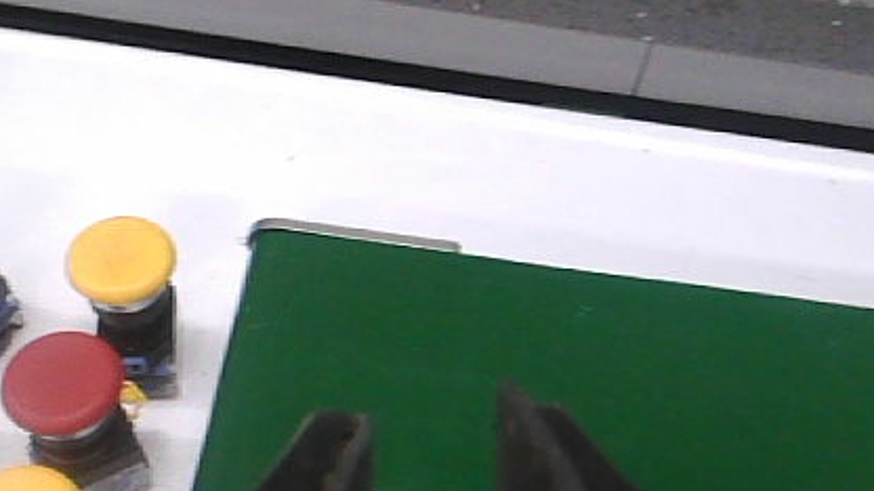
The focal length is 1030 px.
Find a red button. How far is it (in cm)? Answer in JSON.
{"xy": [61, 382], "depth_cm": 33.3}
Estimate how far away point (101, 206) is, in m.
0.471
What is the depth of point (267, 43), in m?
0.541
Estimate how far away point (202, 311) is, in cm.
44.1
